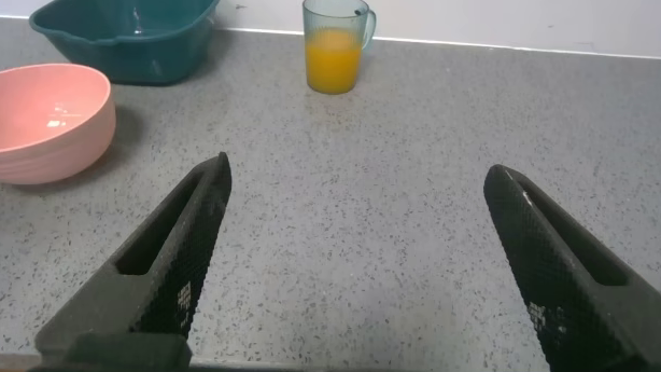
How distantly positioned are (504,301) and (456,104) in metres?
0.297

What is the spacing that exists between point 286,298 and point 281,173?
145 mm

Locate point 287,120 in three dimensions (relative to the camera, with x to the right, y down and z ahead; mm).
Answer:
(-54, -83, 445)

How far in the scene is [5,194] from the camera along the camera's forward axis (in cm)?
33.7

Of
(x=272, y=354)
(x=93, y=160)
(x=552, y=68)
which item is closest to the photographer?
(x=272, y=354)

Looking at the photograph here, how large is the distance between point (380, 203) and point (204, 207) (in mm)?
271

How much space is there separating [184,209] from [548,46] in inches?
29.14

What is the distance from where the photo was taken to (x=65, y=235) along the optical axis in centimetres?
30.7

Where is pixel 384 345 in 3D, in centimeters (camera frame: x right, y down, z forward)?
(4.0, 11.7, 25.6)

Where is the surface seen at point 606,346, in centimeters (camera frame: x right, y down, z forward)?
(5.4, 3.1, 6.8)

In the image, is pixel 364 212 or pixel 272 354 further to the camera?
pixel 364 212

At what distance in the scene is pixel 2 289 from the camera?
269 mm

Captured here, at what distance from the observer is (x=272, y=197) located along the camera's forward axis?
35.2 cm

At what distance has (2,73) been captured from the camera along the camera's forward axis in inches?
14.14

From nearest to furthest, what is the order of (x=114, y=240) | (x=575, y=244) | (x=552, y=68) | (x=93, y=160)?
(x=575, y=244) < (x=114, y=240) < (x=93, y=160) < (x=552, y=68)

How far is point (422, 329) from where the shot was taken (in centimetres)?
26.6

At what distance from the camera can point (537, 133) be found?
0.454 m

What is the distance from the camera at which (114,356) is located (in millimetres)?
59

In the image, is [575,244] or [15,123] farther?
[15,123]

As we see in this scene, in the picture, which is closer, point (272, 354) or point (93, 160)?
point (272, 354)

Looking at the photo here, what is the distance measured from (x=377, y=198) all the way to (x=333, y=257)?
84 millimetres

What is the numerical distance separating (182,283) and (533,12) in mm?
713

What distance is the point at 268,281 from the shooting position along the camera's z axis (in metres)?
0.287
